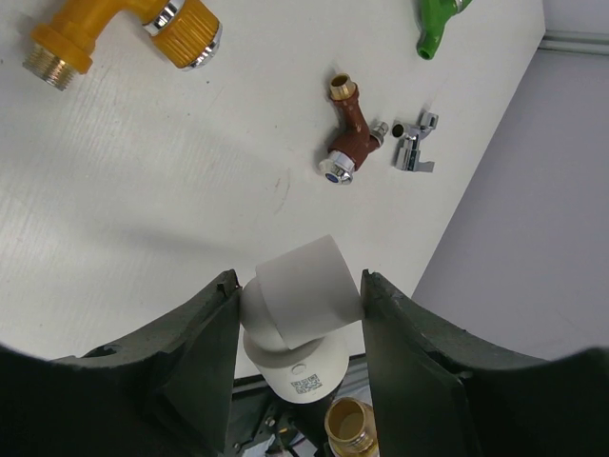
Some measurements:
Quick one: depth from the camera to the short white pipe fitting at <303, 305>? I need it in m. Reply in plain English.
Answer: In this image, the depth of the short white pipe fitting at <303, 305> is roughly 0.124 metres.
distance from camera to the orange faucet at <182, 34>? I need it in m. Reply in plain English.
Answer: The depth of the orange faucet at <182, 34> is 0.208 metres.
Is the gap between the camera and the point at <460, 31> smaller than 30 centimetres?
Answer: No.
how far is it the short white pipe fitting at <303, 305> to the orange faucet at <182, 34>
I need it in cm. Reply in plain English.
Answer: Measured point to point, the short white pipe fitting at <303, 305> and the orange faucet at <182, 34> are 17.4 centimetres apart.
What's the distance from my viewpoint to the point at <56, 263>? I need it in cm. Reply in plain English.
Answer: The point at <56, 263> sits 24.4 centimetres from the camera.
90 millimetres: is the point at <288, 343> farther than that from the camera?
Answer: Yes.
